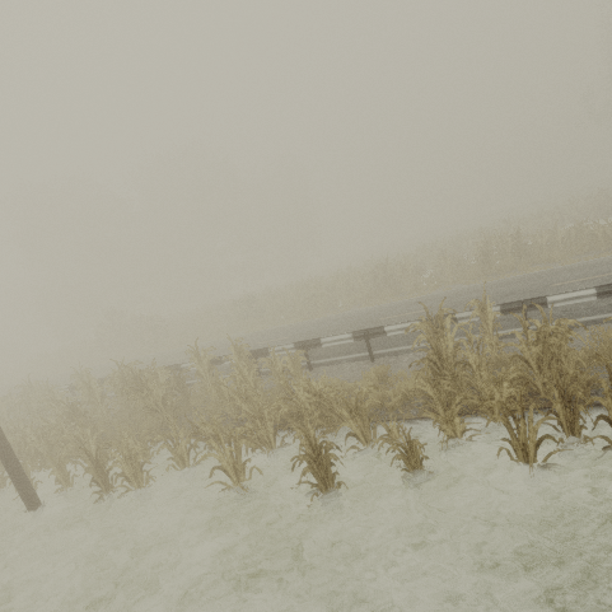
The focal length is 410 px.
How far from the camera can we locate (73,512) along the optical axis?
9.54m

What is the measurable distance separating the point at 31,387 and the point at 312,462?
597 inches

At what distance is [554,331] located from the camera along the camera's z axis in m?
6.76

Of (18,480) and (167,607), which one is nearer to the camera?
(167,607)

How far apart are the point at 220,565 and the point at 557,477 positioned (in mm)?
5477

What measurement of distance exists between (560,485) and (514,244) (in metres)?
15.6

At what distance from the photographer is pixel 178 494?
8.97 metres

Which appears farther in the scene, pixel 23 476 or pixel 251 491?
pixel 23 476

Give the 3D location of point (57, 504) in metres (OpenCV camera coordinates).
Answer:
(-6.18, 5.00, 10.16)

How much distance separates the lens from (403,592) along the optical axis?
483 cm

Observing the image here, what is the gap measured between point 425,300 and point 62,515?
44.7 feet

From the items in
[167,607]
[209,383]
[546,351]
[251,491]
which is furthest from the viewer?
[209,383]

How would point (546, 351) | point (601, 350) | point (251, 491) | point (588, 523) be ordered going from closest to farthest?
point (588, 523) < point (546, 351) < point (601, 350) < point (251, 491)

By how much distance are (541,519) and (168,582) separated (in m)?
5.74

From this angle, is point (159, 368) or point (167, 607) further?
point (159, 368)

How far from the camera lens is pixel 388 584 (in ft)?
16.4

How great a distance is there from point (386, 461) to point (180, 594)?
13.4 ft

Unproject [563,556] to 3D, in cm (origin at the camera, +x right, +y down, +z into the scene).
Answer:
(312, 305, 461)
